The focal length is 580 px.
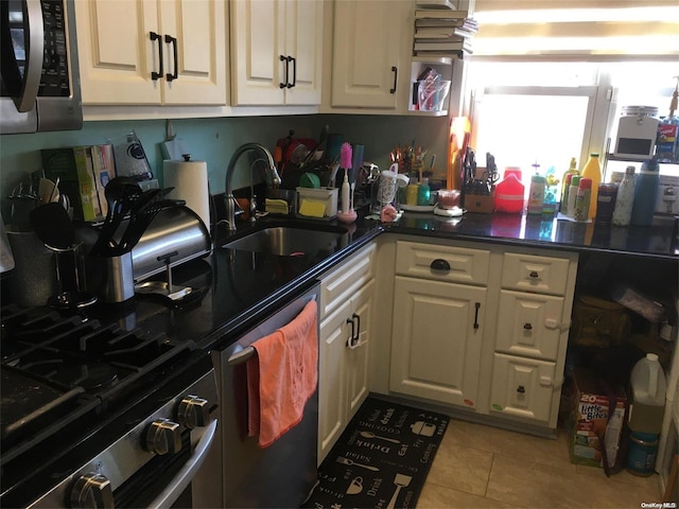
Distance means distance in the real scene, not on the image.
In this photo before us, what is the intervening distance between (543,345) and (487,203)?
758mm

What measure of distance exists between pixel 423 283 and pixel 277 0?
127 centimetres

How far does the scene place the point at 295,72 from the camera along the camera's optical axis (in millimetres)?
2355

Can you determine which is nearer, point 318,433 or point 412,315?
point 318,433

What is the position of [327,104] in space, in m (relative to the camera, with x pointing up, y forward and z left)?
(0.70, 2.71, 0.06)

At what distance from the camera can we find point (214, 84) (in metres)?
1.85

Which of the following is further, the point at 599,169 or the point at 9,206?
the point at 599,169

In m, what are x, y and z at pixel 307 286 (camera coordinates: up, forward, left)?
(-0.10, 1.79, 0.10)

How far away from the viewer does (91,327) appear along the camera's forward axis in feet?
4.05

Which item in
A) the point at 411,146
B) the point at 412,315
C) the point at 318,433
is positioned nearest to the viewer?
the point at 318,433

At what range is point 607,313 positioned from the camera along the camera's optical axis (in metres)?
2.49

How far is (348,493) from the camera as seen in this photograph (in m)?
2.11

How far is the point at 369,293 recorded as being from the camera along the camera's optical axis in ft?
8.17

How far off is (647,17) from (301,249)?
1.86 meters

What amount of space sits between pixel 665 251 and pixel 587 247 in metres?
0.29

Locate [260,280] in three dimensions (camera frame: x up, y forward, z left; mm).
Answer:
(-76, 1697, 232)

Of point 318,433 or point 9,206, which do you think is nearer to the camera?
point 9,206

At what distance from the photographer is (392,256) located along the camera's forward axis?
8.28 feet

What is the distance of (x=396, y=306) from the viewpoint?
2.57m

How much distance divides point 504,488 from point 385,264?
1005 millimetres

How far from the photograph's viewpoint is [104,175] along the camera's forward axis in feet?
5.79

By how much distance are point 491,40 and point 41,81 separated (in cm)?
230

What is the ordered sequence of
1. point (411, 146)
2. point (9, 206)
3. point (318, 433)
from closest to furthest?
1. point (9, 206)
2. point (318, 433)
3. point (411, 146)
